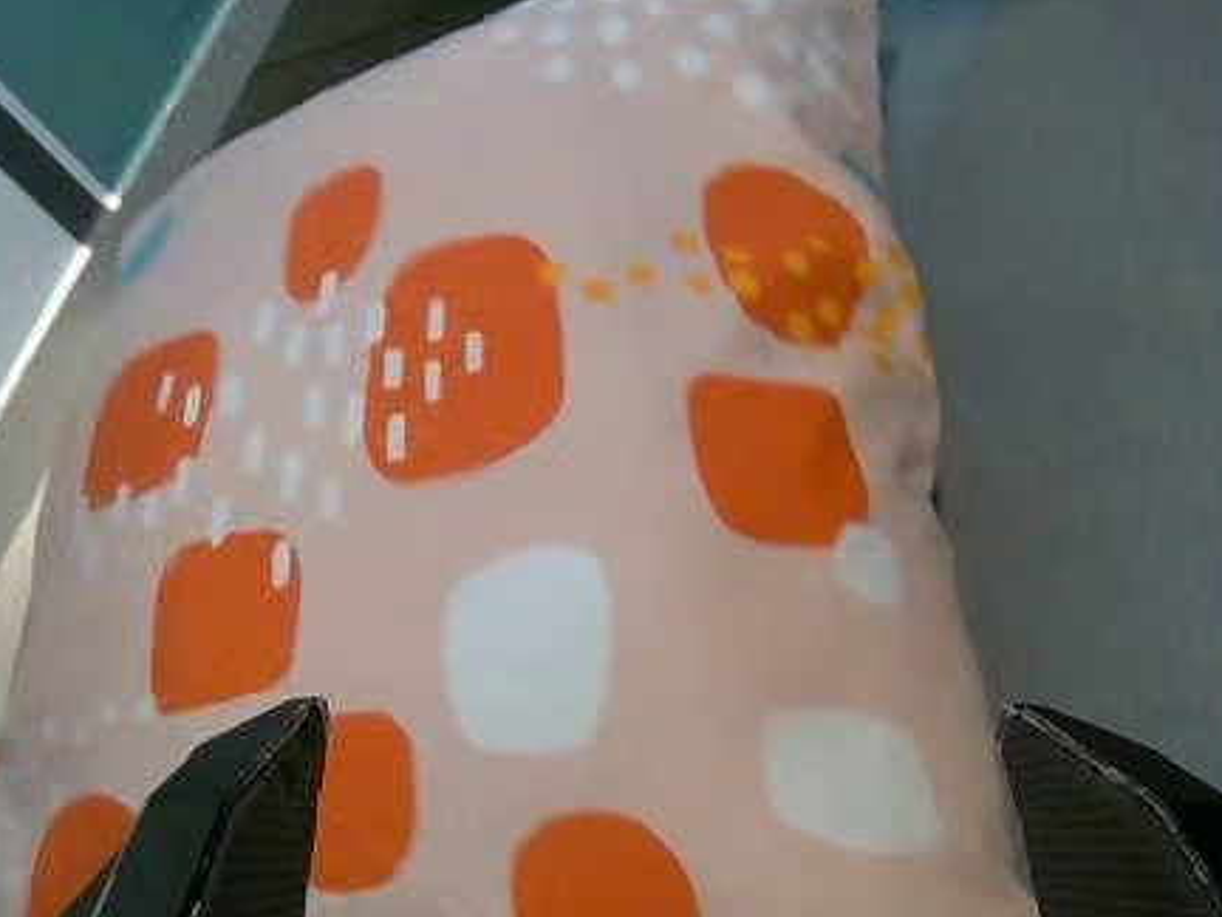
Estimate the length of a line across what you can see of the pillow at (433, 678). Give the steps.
True span ≈ 29.4 cm
Edge pixels: (5, 747), (952, 595)
Span in the image = sqrt((952 - 5)^2 + (747 - 595)^2) = 959 px
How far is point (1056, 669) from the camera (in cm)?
34.7
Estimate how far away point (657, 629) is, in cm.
27.8
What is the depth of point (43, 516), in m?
0.407
